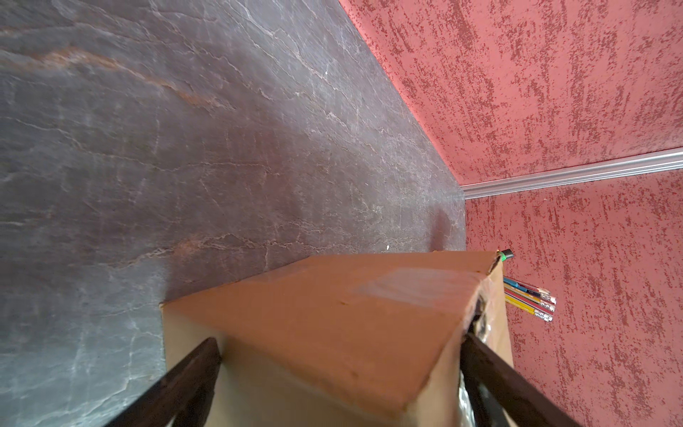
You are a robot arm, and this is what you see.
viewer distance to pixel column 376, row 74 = 39.7 centimetres
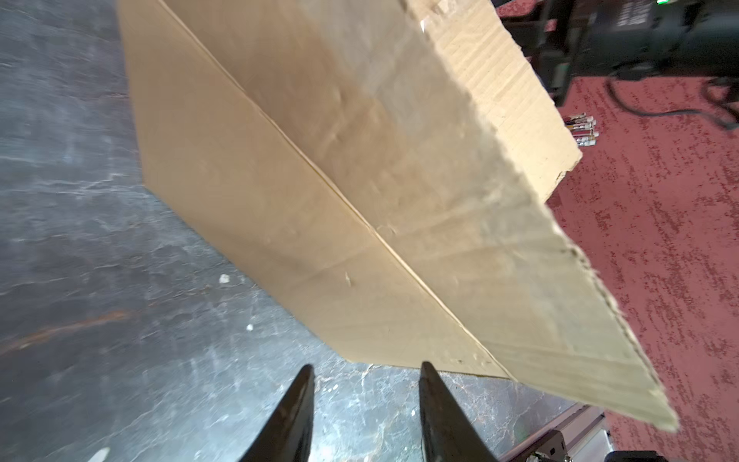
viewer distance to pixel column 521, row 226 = 6.2 centimetres
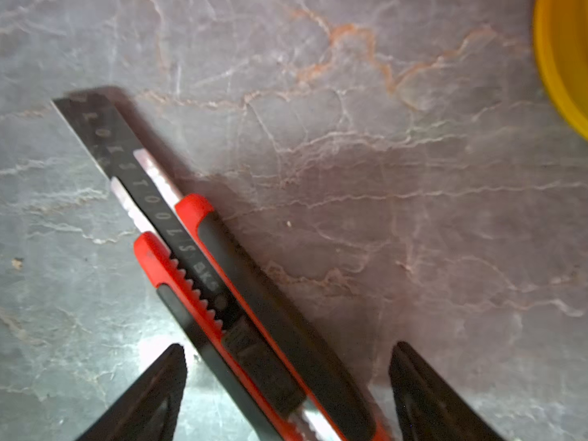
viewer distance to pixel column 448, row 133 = 10.0 centimetres
